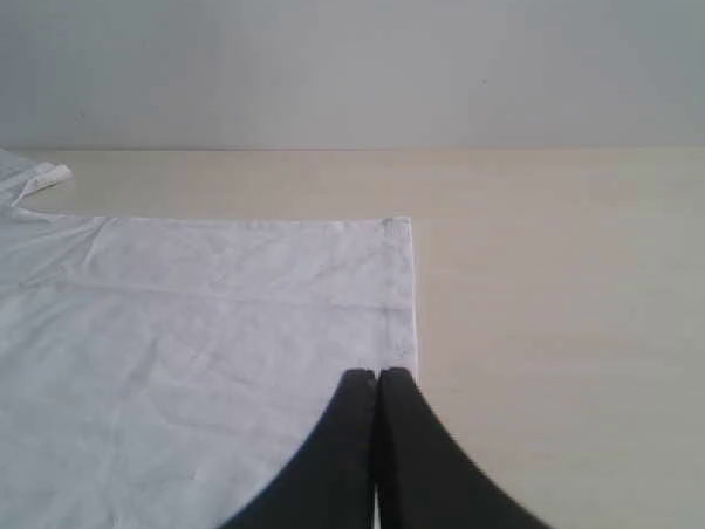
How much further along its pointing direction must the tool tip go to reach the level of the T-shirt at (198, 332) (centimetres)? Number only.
25.2
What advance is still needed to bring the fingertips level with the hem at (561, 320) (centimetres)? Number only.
26.4
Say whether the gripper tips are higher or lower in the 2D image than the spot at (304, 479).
higher
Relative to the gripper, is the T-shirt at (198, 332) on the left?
yes
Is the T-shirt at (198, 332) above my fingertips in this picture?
yes
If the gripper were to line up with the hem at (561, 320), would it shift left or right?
right
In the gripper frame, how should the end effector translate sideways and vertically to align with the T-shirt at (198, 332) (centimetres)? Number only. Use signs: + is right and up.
(-11.8, -11.7)
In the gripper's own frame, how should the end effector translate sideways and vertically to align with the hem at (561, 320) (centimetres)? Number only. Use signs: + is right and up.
(13.5, -11.5)
